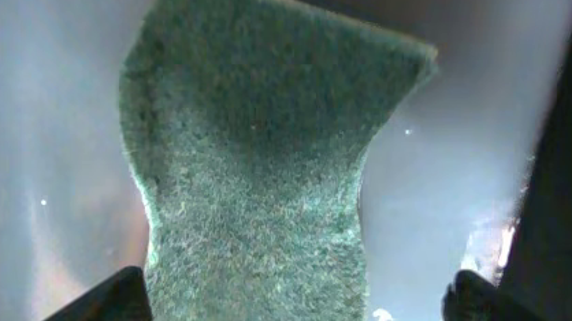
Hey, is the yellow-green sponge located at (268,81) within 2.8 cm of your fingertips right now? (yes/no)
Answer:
No
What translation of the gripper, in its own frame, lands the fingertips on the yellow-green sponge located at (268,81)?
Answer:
0.8 cm to the left / 2.9 cm up / 5.5 cm forward
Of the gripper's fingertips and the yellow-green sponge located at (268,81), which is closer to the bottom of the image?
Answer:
The gripper's fingertips
